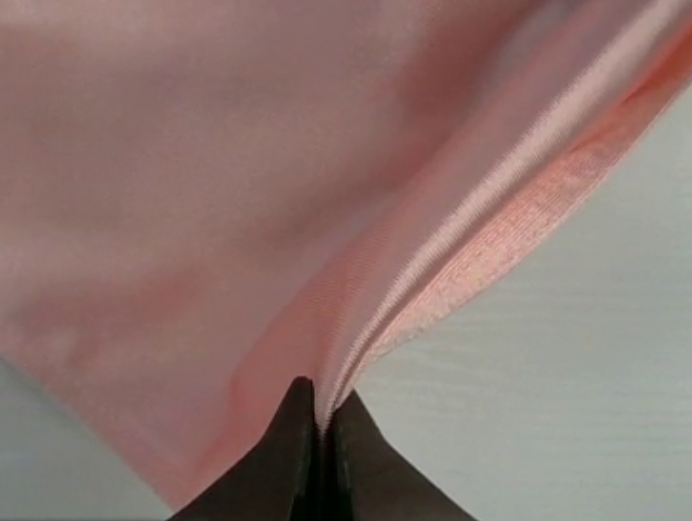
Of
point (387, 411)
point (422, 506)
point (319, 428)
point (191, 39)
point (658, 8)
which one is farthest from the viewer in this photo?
point (387, 411)

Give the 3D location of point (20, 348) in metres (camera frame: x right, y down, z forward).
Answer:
(-0.085, 0.023, 0.191)

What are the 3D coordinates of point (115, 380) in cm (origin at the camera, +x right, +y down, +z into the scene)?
(-6.2, 3.2, 19.7)

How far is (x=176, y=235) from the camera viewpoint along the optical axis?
0.194 m

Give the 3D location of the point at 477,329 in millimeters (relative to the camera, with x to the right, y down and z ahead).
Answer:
(38, 20, 218)

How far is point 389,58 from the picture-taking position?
20.0 cm

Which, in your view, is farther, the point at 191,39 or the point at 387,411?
the point at 387,411

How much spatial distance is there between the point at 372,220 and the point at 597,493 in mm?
117

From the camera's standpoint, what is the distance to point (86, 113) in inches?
7.17

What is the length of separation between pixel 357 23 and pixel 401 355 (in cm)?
9.1

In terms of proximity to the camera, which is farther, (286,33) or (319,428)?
(286,33)

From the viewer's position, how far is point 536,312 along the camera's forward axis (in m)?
0.221

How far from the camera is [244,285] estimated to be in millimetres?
201

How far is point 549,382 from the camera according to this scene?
22.5 centimetres

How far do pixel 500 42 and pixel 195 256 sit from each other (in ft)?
0.324

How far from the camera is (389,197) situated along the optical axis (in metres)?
0.203

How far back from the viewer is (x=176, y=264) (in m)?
0.196

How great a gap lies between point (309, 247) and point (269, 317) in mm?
22

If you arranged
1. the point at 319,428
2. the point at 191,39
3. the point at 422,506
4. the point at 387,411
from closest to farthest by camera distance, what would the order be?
the point at 422,506 → the point at 319,428 → the point at 191,39 → the point at 387,411

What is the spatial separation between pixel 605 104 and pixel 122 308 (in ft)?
0.415

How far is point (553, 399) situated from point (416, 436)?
0.145 feet

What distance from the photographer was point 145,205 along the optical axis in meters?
0.190

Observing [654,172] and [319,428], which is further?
[654,172]
